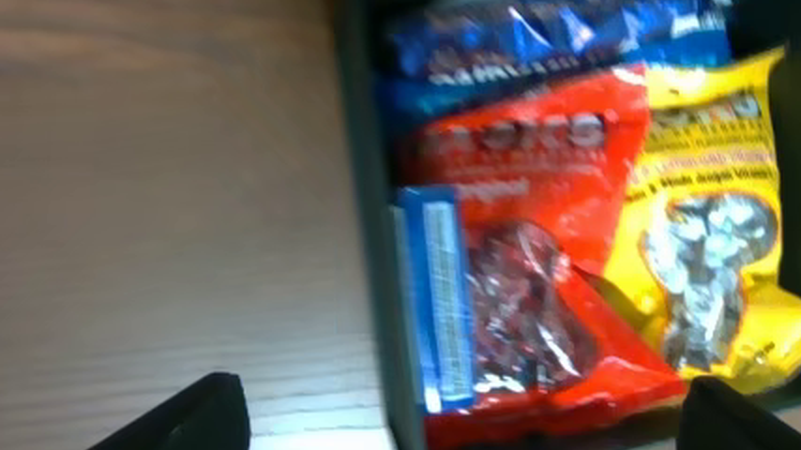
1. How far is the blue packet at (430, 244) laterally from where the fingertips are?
left: 0.9 centimetres
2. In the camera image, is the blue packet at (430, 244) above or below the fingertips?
above
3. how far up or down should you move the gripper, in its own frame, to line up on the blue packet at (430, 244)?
down: 3.3 centimetres
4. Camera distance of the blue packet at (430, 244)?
~20.4 centimetres
